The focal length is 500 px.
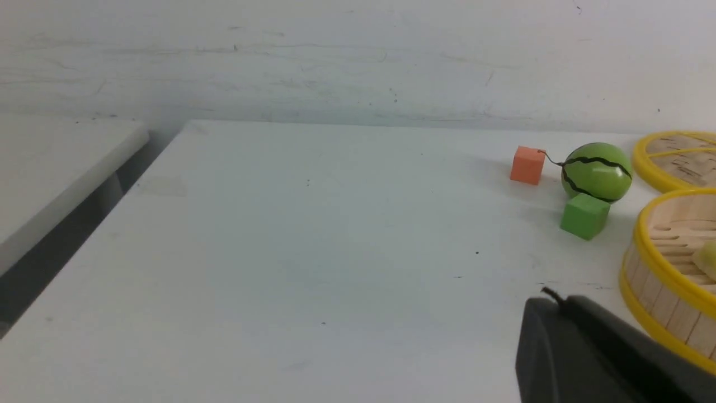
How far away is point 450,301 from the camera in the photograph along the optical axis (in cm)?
47.1

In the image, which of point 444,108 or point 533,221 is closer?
point 533,221

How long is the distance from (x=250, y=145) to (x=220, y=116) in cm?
12.5

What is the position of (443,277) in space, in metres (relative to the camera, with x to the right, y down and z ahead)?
(0.081, 0.069, 0.501)

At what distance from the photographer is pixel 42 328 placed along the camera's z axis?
44.3 cm

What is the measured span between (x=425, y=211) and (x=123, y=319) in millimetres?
341

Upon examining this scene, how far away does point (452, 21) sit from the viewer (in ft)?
2.40

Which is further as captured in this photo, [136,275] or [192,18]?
[192,18]

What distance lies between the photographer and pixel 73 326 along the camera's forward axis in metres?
0.44

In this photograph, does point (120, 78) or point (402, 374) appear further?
point (120, 78)

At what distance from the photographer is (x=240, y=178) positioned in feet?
2.21

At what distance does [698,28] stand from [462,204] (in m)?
0.43

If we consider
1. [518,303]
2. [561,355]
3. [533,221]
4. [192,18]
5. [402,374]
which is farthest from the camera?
[192,18]

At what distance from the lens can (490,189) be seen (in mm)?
649

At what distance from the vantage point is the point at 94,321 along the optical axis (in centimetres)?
45.1

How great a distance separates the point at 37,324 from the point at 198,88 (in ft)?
1.57

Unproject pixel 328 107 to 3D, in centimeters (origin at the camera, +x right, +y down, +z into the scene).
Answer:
(-5.4, -16.4, 82.5)

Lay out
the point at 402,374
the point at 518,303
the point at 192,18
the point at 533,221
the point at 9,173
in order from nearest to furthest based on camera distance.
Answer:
1. the point at 402,374
2. the point at 518,303
3. the point at 533,221
4. the point at 9,173
5. the point at 192,18

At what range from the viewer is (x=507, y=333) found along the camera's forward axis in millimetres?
438

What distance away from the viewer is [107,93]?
83.6cm

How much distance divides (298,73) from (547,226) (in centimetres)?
44.6

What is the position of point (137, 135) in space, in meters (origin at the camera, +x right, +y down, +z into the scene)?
(-0.357, -0.116, 0.809)

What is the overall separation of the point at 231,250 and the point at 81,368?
17.8cm
